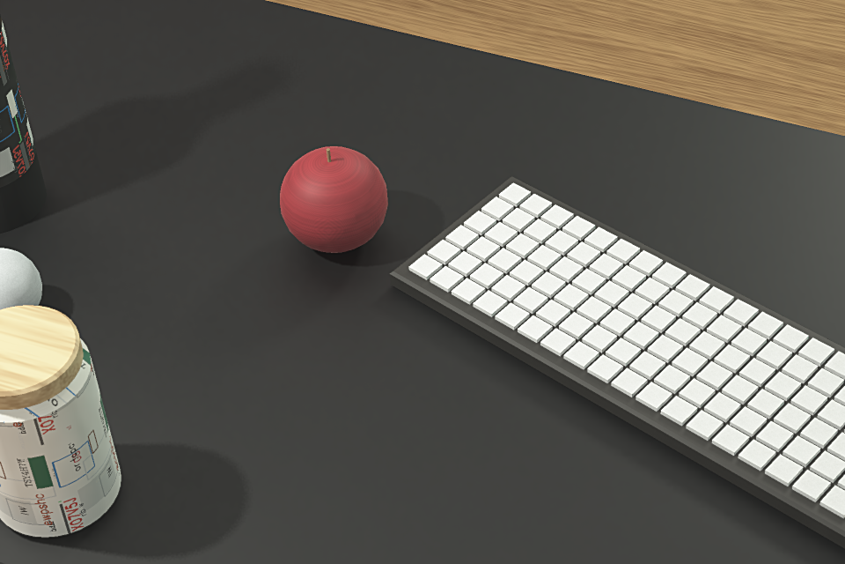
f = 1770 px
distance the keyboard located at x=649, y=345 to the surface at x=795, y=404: 102 mm
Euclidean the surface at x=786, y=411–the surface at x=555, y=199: 246 mm
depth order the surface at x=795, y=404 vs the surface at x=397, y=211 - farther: the surface at x=397, y=211
